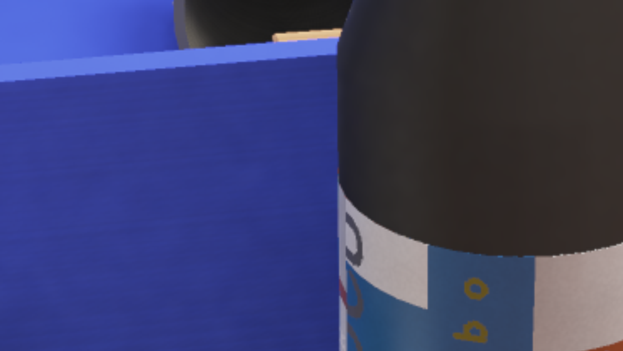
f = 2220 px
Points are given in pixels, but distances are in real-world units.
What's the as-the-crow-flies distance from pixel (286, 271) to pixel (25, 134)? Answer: 5.8 cm
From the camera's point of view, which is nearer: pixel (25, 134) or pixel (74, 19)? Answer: pixel (25, 134)
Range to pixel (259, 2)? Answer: 70.0 cm
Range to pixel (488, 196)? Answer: 34.5 cm
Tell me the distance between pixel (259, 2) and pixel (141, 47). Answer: 4.1 cm
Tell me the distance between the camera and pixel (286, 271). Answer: 42.7 cm
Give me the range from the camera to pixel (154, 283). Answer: 42.3 cm
